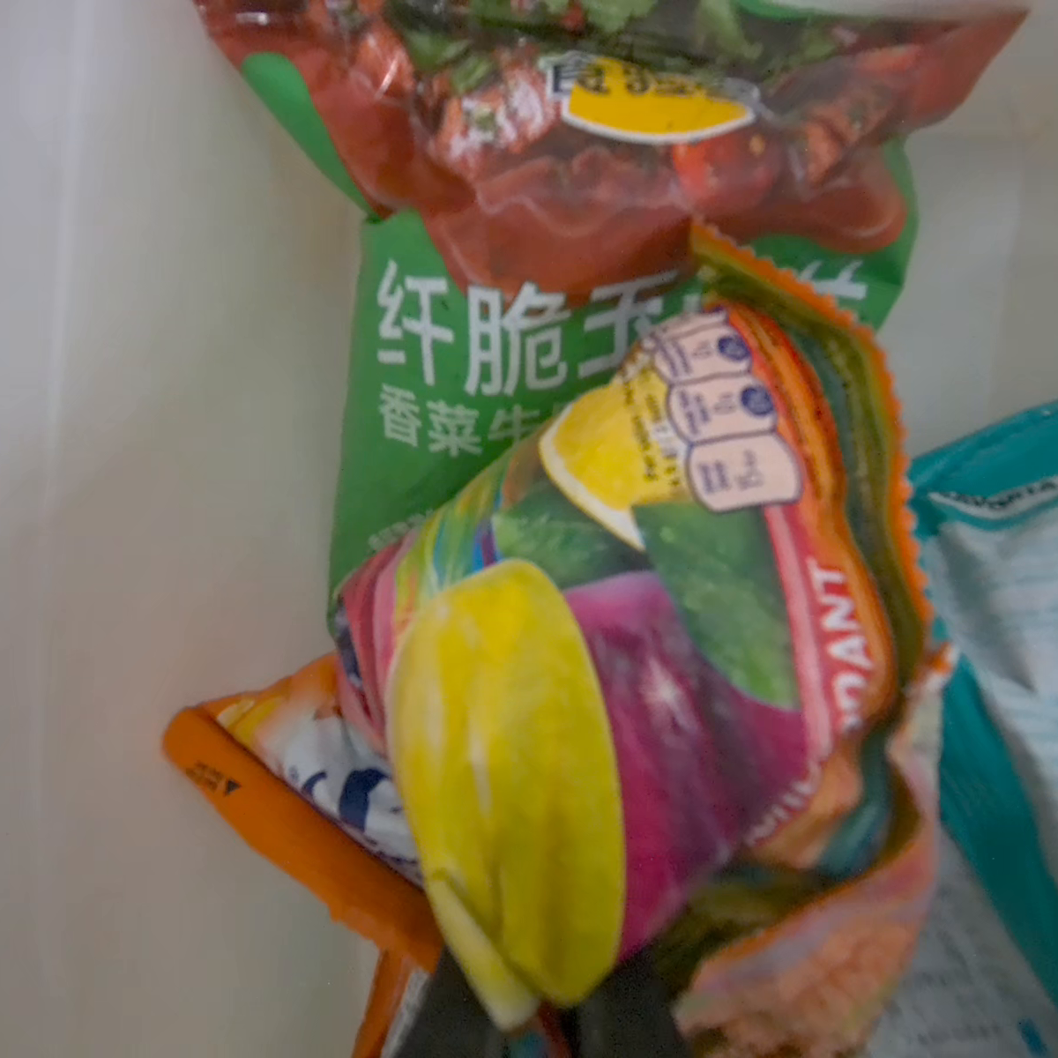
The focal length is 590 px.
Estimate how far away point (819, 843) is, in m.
0.06
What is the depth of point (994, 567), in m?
0.09
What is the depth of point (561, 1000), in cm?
6.1
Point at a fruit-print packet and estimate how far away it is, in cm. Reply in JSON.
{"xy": [637, 685], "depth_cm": 6.1}
